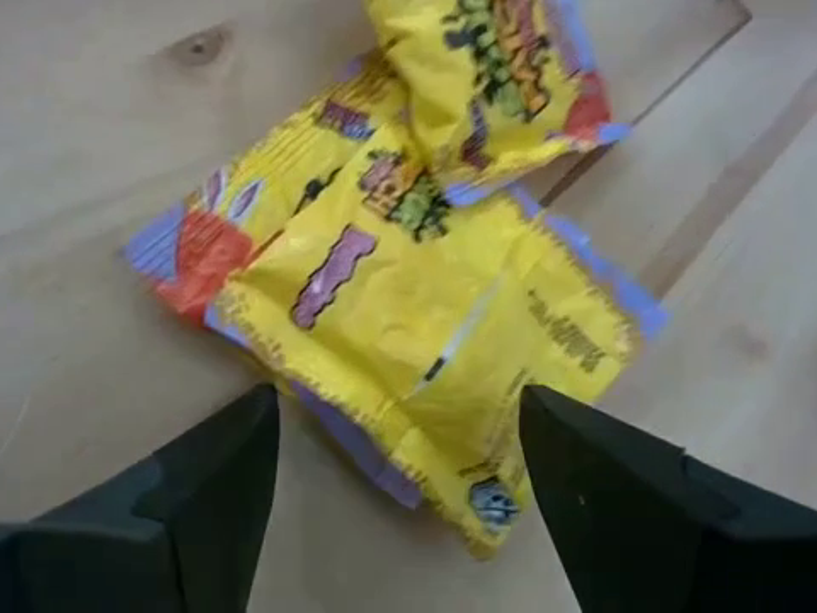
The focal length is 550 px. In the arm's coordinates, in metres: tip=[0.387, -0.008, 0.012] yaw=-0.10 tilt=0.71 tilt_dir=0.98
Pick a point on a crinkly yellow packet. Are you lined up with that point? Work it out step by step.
Crinkly yellow packet: at (417, 305)
Going straight down, the gripper lands at: (403, 407)
Offset right in the image ≈ 0.002 m
Offset up in the image ≈ 0.020 m
Image right, in the arm's axes = (cos(yaw), sin(yaw)) = (cos(-0.10), sin(-0.10)) = (0.995, -0.100)
Image up, in the arm's axes = (-sin(yaw), cos(yaw)) = (0.100, 0.995)
Move = offset right · image right + offset up · image up = 0.002 · (0.995, -0.100) + 0.020 · (0.100, 0.995) = (0.004, 0.020) m
Target = tip + move = (0.387, -0.008) + (0.004, 0.020) = (0.391, 0.012) m
Distance to move = √(0.004² + 0.020²) = 0.02040 m
Lined up (within 0.02 m)? 0.02040 ≥ 0.02, so no
